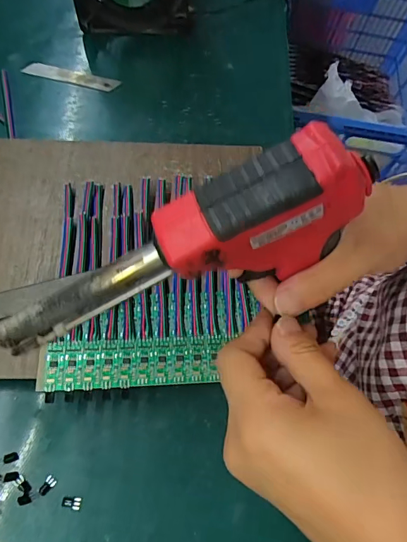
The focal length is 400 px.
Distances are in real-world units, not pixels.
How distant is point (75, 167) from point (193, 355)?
7.27 inches

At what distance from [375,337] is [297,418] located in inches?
5.50

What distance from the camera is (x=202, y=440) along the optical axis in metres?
0.282

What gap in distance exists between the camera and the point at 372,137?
844mm

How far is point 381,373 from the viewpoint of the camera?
24.8cm

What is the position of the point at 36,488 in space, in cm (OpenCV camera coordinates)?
(-11.1, 14.4, 26.6)

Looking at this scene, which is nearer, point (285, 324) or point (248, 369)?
point (248, 369)

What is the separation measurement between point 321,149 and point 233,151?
0.213 metres

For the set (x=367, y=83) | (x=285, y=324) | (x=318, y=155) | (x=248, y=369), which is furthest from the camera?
(x=367, y=83)

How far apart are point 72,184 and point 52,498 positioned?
230mm

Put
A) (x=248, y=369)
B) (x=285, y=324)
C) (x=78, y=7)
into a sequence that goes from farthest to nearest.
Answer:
(x=78, y=7) → (x=285, y=324) → (x=248, y=369)

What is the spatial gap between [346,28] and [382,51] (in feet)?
0.496

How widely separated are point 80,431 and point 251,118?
32.9 cm

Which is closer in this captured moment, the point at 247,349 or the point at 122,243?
the point at 247,349

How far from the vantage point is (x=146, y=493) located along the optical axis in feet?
0.878

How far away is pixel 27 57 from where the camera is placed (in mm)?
423

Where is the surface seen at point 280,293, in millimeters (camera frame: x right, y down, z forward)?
(41, 12, 216)

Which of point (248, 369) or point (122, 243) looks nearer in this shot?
point (248, 369)

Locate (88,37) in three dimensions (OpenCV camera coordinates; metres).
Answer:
(-0.128, -0.261, 0.449)

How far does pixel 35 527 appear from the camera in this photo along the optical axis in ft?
0.843

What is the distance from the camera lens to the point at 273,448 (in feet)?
0.535

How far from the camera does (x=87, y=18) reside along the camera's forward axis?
43.9 centimetres

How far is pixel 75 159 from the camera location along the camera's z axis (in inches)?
13.32
